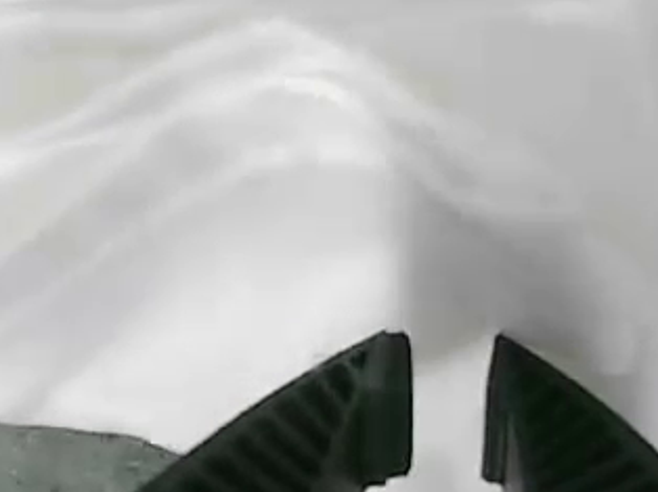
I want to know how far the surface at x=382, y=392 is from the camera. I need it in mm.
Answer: 119 millimeters
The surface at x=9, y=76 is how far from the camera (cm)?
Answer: 12.8 centimeters
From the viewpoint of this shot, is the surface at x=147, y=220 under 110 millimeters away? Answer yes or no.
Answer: No
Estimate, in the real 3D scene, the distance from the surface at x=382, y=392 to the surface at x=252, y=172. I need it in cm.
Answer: 3.4 centimeters
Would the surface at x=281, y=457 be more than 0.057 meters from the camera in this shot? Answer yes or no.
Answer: Yes
